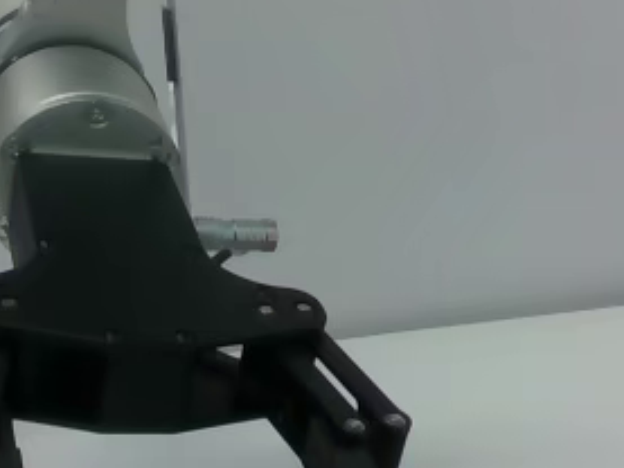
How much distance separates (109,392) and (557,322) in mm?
560

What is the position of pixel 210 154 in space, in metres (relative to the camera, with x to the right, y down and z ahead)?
(-0.063, -0.050, 0.850)

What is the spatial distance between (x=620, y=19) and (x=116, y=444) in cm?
42.4

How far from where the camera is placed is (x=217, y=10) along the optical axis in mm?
829

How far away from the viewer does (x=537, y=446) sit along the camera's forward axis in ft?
2.163

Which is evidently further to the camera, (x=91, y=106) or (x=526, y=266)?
(x=526, y=266)

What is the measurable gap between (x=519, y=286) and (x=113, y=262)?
56.8 cm

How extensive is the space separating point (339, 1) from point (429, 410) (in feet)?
0.884

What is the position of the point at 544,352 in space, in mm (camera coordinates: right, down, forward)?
(136, 69, 809)

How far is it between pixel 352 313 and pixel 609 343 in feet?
0.544

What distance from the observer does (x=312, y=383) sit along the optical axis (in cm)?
36.1

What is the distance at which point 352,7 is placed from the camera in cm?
84.4

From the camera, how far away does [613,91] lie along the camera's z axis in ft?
2.915

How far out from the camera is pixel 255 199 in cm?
86.3

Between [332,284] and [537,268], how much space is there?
137 millimetres

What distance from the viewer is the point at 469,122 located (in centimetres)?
87.6

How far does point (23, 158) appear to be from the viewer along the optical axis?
0.419m

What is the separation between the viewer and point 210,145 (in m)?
0.849

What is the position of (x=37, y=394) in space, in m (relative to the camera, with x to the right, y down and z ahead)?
(-0.072, 0.042, 0.353)
